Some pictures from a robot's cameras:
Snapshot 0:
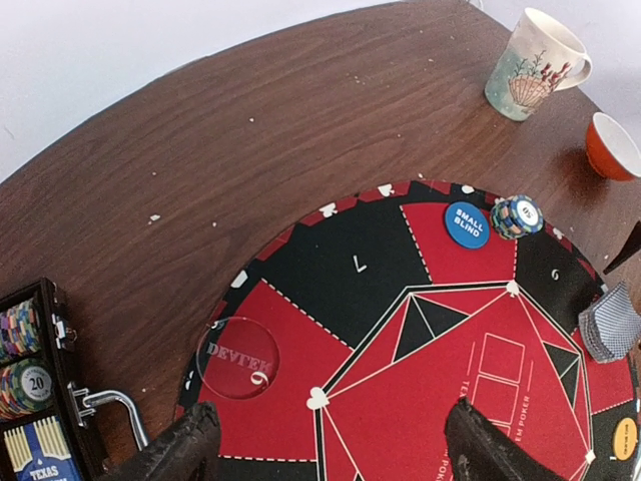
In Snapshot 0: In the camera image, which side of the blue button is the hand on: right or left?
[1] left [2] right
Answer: [1]
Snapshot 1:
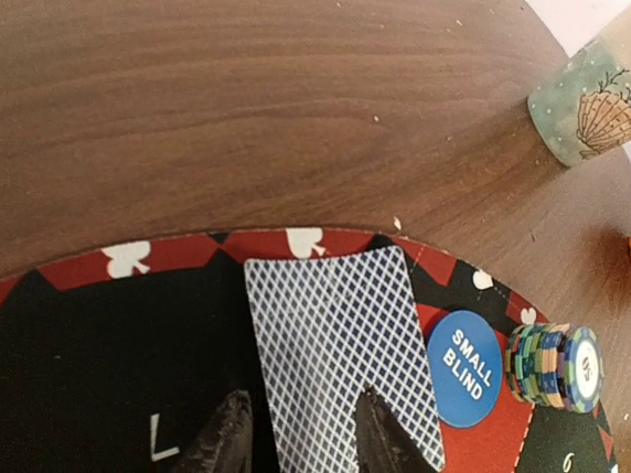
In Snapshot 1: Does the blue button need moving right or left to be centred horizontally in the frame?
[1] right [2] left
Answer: [2]
